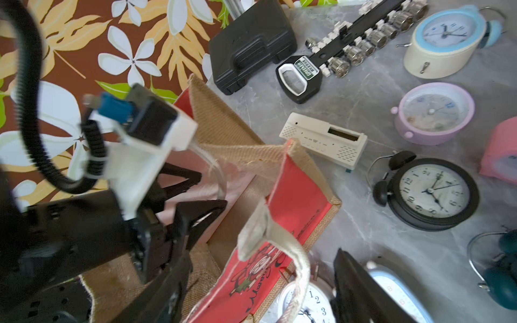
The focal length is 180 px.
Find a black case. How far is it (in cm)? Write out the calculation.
Location: (257, 39)
Edge pixels: (212, 69), (287, 19)
Size in the image = √((287 - 212)² + (69 - 19)²) = 90 px
Physical size ≈ 22.3 cm
Distance from the camera = focal length · physical size / size in the image = 180 · 22.3 / 90 = 44.6 cm
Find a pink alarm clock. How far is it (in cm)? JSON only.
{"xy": [435, 109], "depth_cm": 27.5}
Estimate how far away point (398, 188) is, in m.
0.25
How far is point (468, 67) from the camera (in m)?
0.29
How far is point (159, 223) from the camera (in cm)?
15.0
